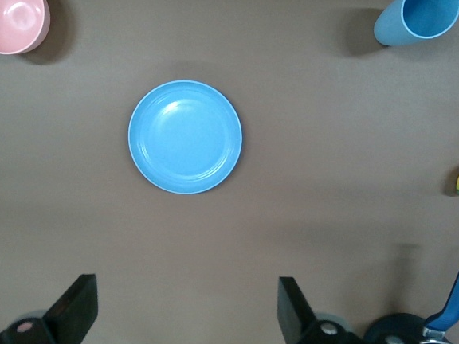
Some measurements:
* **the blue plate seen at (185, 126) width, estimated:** 19.9 cm
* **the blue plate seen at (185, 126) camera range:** 55.0 cm
